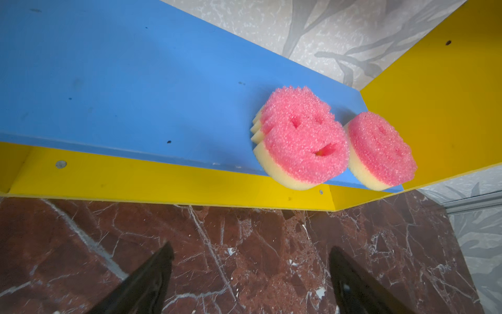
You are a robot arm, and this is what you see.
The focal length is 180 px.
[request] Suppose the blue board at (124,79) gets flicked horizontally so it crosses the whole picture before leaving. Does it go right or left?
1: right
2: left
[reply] 1
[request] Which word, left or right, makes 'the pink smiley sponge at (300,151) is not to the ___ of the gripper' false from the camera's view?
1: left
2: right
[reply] 2
